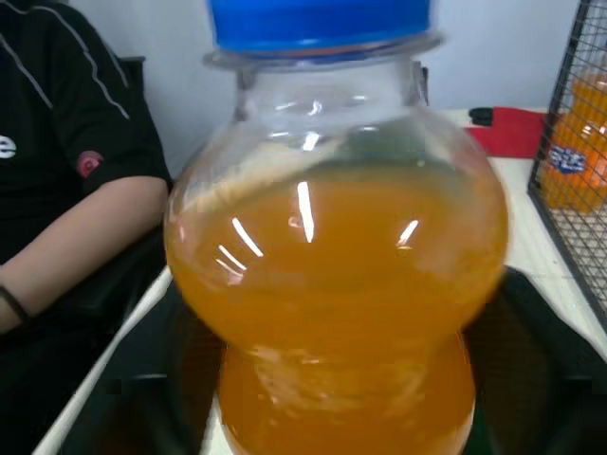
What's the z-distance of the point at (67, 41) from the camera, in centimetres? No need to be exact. 49 cm.
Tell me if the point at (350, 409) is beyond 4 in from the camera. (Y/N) N.
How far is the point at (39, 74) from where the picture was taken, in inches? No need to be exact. 19 in.
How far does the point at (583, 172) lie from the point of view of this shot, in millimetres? 326 mm.
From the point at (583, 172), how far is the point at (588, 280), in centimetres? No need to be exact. 10 cm.
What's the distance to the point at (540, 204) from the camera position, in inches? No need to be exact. 15 in.
